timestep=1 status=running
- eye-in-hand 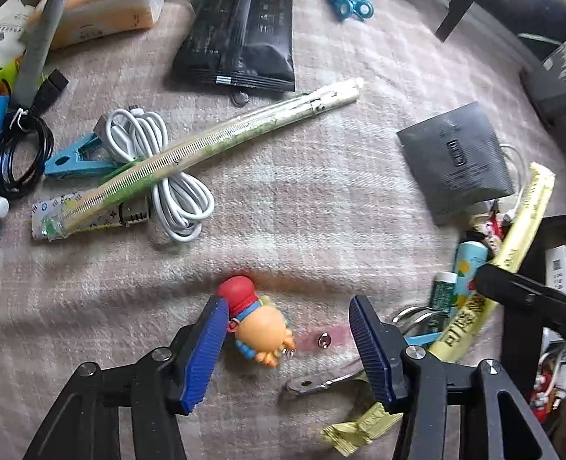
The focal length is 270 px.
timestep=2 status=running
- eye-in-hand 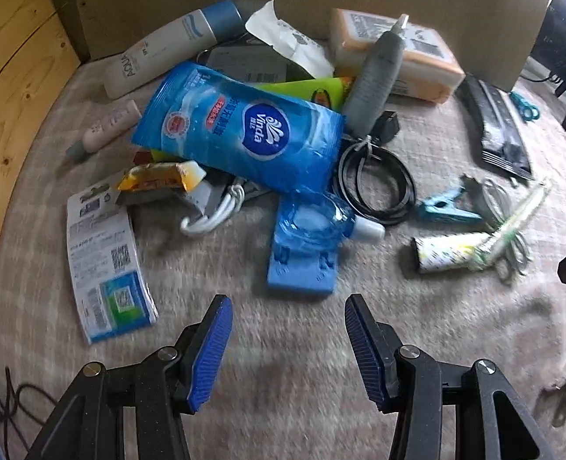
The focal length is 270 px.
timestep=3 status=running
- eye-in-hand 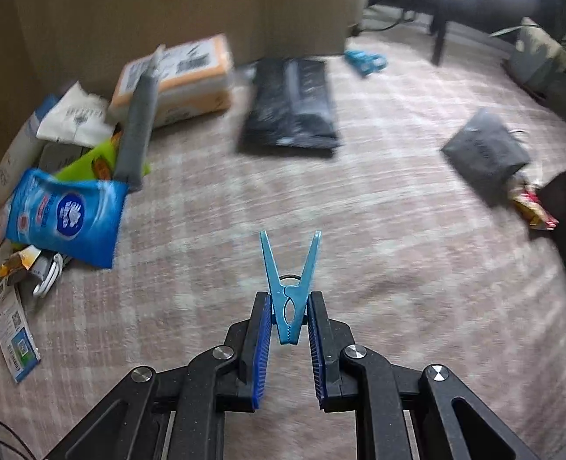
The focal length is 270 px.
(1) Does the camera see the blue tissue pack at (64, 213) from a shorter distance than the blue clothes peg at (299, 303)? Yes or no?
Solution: No
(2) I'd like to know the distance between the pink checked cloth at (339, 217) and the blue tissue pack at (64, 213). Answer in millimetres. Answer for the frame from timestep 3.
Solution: 229 mm
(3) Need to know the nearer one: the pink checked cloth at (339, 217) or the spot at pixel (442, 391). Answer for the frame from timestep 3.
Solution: The spot at pixel (442, 391)
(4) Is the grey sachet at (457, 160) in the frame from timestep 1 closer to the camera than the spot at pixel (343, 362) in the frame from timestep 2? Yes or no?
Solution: No
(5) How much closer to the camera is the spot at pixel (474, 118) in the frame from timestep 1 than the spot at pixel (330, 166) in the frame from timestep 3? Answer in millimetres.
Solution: 78 mm
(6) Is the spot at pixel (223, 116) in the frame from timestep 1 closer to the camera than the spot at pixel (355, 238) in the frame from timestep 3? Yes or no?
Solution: Yes
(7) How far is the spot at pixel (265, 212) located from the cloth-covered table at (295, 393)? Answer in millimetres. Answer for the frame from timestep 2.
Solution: 106 mm
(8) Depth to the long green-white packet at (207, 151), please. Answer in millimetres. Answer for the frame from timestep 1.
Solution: 137 mm
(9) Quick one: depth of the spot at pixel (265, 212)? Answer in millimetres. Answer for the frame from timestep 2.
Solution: 162 mm
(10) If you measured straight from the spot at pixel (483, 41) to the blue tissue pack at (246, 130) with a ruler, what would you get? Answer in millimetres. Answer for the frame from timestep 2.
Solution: 278 mm
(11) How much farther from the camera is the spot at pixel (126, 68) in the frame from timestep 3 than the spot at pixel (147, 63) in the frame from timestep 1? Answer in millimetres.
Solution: 82 mm
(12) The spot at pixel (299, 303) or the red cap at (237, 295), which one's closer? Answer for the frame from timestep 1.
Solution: The red cap at (237, 295)
